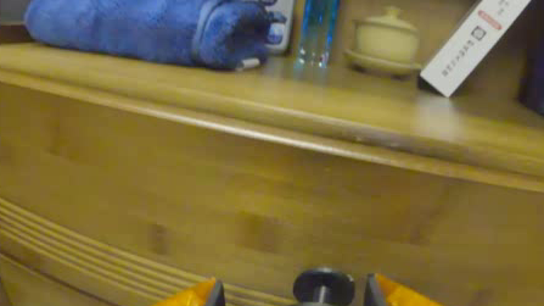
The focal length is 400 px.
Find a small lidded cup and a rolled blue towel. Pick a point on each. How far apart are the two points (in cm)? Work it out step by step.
Small lidded cup: pixel (387, 38), depth: about 37.5 cm
Rolled blue towel: pixel (147, 22), depth: about 22.1 cm
Gap across the image: about 18.0 cm
Depth gap = 37.5 - 22.1 = 15.4 cm
Straight-line distance = sqrt(gap across the image^2 + depth gap^2) = sqrt(18.0^2 + 15.4^2) = 23.7 cm
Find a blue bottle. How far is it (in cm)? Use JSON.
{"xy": [323, 6], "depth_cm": 39.6}
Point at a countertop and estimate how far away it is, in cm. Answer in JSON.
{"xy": [391, 123], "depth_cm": 17.2}
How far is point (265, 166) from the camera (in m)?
0.157
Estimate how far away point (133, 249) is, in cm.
17.4
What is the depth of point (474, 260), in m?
0.158
